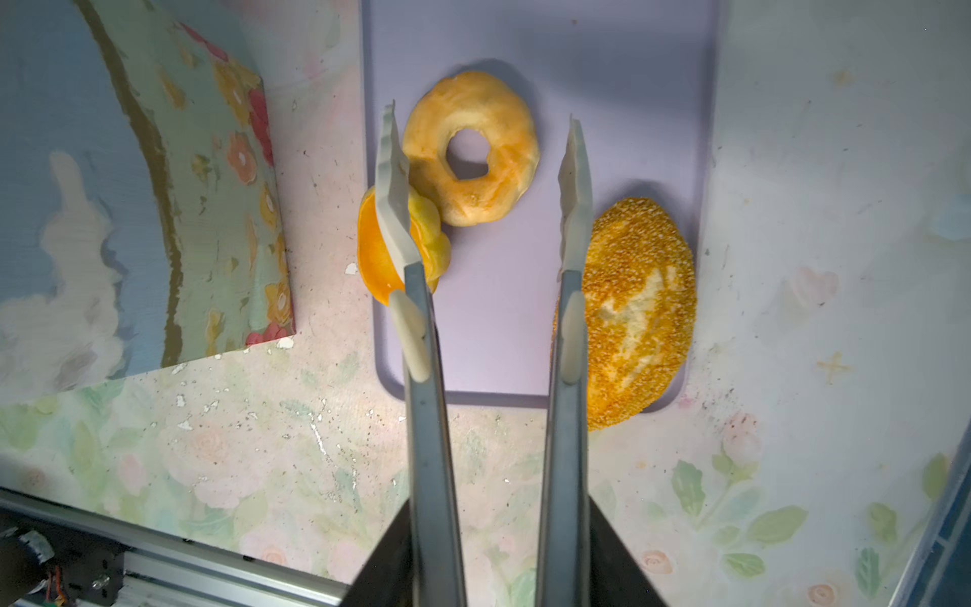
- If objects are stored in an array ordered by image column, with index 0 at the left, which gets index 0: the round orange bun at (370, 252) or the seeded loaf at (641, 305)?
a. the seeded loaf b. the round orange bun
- b
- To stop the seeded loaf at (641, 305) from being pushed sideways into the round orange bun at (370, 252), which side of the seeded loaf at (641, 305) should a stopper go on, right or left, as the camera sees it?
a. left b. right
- a
